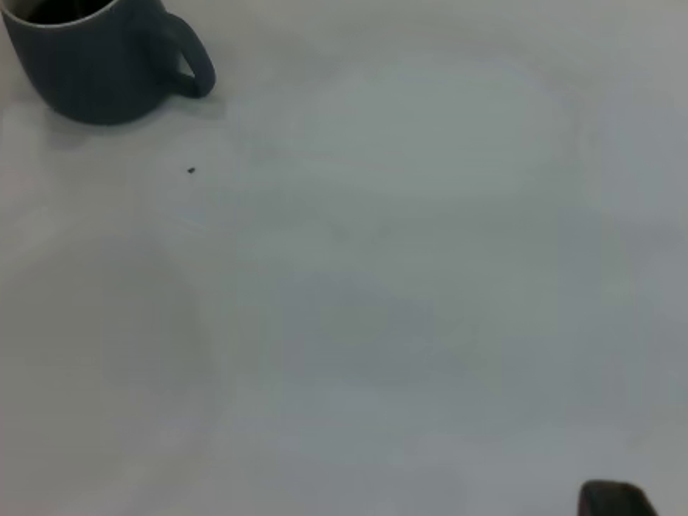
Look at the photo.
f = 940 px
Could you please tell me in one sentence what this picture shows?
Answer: The picture shows a dark blue-grey mug on a pale, mostly empty surface, with a dark tip showing at the bottom right edge.
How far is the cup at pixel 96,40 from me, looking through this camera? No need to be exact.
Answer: about 22 inches
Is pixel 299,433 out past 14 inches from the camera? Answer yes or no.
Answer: yes
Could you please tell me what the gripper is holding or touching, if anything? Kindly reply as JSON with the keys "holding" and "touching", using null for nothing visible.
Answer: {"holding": null, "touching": null}
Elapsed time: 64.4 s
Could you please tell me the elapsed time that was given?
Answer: The elapsed time is 64.4 s.
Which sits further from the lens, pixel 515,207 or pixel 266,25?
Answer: pixel 266,25
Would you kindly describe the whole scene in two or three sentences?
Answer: A pale, smooth-looking surface fills most of the view, with a small dark speck on it. A dark blue-grey mug with a light rim and dark contents is partly cut off at the top left. A dark, blurry tip, probably part of the gripper, pokes in at the bottom right.
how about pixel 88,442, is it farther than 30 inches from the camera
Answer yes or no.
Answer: no
